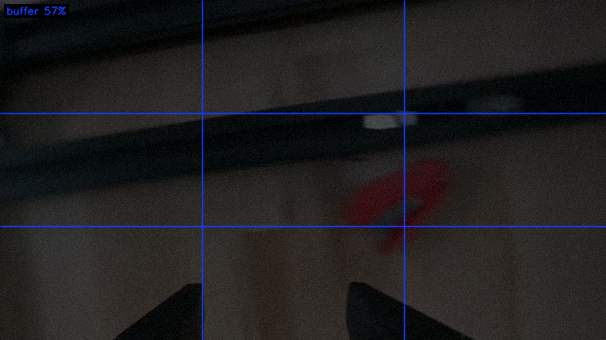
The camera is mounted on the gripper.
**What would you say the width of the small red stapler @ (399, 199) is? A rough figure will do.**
2 centimeters

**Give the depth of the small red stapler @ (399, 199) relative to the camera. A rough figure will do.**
16 centimeters

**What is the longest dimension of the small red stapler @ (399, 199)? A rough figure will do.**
4 centimeters

